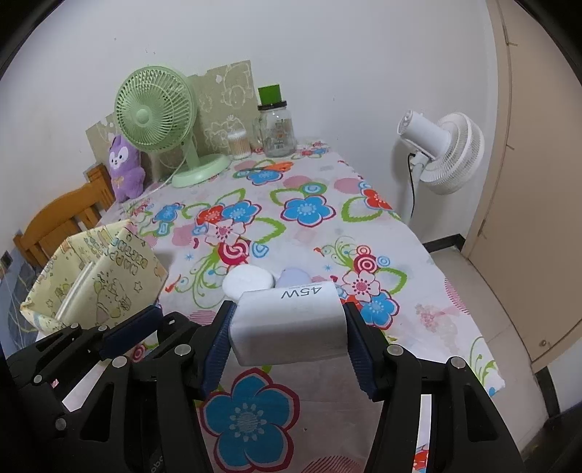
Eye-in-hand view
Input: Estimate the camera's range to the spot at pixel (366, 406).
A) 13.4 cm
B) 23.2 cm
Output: A)
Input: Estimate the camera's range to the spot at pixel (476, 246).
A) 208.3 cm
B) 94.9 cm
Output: B)
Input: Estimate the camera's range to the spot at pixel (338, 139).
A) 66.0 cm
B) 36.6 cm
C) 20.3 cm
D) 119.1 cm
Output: A)
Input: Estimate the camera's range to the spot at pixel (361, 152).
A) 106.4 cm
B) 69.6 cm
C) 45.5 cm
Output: B)
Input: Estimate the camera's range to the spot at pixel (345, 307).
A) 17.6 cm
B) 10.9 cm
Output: B)
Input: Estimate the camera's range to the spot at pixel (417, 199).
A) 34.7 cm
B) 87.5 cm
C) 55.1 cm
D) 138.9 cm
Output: B)
